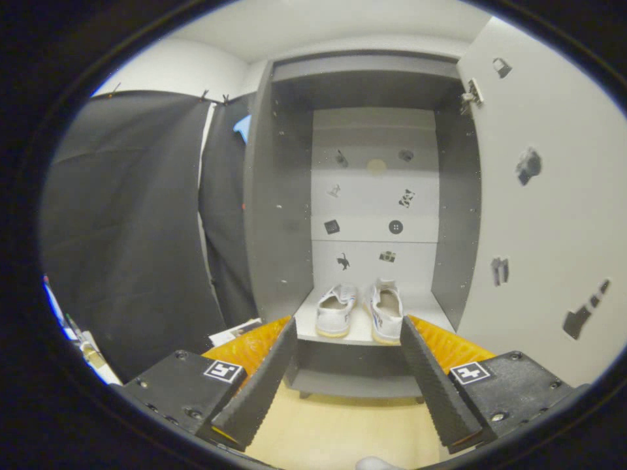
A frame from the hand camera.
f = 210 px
estimated 3D distance, the surface at (236, 263) to the surface at (316, 102) = 82.7 centimeters
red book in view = False
the surface at (362, 309) / the surface at (458, 108) distance = 58.4 centimeters
shoe cabinet pixel = (279, 196)
